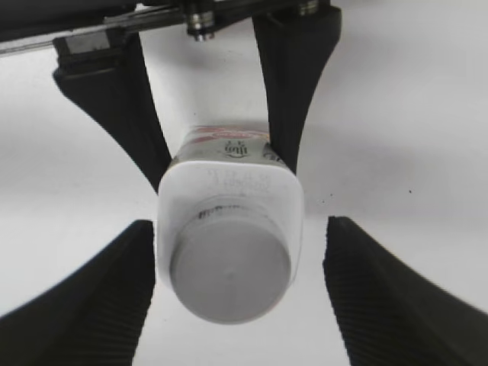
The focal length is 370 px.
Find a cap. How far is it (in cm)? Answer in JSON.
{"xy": [229, 274], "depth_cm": 11.4}
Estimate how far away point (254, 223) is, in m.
0.112
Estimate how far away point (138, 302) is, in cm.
10.3
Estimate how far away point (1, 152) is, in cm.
22.9
